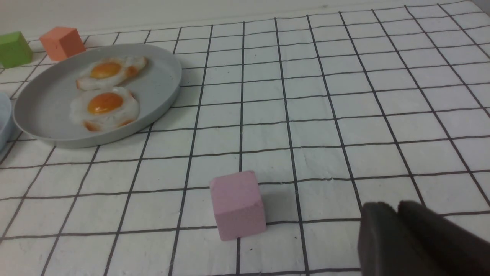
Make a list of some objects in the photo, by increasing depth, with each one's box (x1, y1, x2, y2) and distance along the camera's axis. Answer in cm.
- pink cube: [210, 171, 266, 241]; 23.9 cm
- light blue bowl: [0, 92, 13, 150]; 36.5 cm
- fried egg: [69, 87, 140, 131]; 38.5 cm
- gray plate: [13, 44, 182, 148]; 40.0 cm
- fried egg: [76, 56, 147, 90]; 43.4 cm
- orange cube: [39, 27, 85, 61]; 47.0 cm
- green cube: [0, 31, 33, 68]; 48.5 cm

